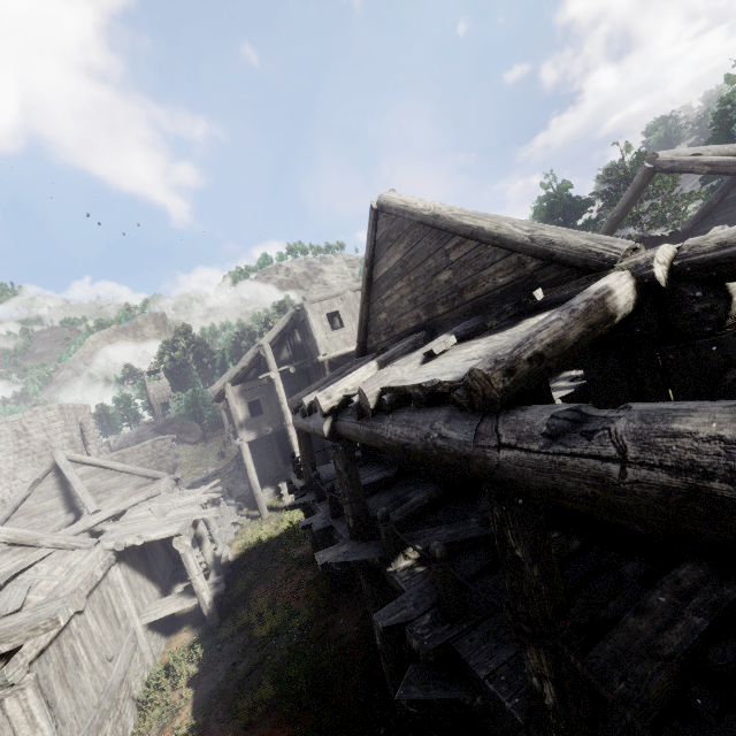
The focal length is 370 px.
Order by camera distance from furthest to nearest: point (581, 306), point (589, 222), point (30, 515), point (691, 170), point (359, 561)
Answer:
point (589, 222) > point (30, 515) > point (691, 170) > point (359, 561) > point (581, 306)

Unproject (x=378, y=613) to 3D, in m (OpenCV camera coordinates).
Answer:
(0.14, 3.07, 4.61)

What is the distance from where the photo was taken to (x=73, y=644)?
9.08 metres

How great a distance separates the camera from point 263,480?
2281 cm

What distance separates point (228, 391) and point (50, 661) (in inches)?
534

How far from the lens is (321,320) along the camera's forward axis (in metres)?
18.0

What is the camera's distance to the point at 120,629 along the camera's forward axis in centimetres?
1116

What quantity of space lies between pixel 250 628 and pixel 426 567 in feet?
30.5

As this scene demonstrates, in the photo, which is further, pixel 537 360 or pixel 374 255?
pixel 374 255

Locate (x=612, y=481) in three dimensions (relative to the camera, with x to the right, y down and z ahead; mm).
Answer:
(1176, 545, 1771)

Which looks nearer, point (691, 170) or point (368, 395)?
point (368, 395)

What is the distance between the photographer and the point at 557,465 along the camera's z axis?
2082 mm

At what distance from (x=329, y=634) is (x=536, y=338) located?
9.84 m

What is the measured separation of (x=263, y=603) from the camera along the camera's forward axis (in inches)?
486

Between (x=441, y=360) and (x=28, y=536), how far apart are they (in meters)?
13.8

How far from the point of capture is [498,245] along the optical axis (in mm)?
5078

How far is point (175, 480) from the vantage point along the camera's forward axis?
21875 millimetres

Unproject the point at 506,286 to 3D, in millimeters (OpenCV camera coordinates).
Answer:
(1967, -1151, 5223)

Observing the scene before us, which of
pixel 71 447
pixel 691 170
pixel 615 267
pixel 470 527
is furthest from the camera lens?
pixel 71 447

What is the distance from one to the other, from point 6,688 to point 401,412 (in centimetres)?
972

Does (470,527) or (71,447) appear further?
(71,447)

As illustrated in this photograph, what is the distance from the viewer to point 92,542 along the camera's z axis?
37.9 ft

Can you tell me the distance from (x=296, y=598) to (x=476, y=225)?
12.1m
